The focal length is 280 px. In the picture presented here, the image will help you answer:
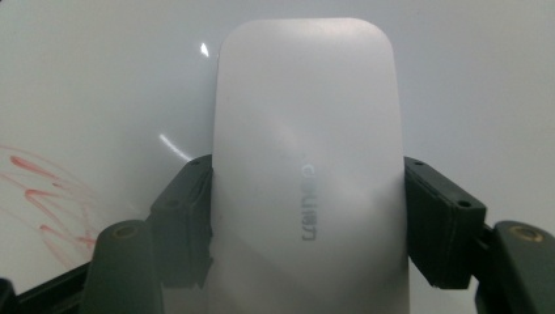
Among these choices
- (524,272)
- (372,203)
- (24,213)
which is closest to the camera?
(524,272)

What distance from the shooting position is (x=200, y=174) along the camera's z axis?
0.268 feet

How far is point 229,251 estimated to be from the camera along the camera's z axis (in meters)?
0.082

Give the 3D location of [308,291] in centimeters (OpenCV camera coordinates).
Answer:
(0.9, 3.8, 8.0)

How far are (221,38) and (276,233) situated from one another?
96 millimetres

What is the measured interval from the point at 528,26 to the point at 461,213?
13.9 cm

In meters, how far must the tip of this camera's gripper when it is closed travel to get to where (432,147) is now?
0.071

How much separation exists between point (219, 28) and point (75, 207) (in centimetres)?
10.0

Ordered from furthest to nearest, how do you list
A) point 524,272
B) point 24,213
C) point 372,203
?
point 24,213
point 372,203
point 524,272

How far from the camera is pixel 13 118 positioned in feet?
0.401

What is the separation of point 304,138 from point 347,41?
0.037 meters

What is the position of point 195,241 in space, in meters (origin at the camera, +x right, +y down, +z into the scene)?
(-0.020, 0.021, 0.071)

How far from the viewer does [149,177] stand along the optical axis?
0.118 metres

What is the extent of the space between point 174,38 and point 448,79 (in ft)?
0.437

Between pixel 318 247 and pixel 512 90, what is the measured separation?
134 mm

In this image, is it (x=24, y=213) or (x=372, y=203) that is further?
(x=24, y=213)

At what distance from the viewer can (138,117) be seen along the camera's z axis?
12.3 centimetres

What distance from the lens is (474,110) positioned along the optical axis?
5.43 inches

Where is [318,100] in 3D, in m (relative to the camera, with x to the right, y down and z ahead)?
(0.013, -0.018, 0.088)

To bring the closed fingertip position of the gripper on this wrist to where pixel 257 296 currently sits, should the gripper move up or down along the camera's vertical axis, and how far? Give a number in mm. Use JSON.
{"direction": "down", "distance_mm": 31}

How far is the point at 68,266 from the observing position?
11.2cm

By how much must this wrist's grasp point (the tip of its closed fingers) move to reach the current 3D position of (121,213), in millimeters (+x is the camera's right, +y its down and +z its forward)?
(-72, 15, 3)

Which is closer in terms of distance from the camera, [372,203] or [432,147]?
[372,203]

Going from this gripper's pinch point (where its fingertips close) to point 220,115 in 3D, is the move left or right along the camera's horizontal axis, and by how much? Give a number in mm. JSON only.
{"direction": "left", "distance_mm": 26}

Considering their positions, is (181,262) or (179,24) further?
(179,24)

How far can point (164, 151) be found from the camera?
12.0 centimetres

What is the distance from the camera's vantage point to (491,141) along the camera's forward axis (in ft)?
0.446
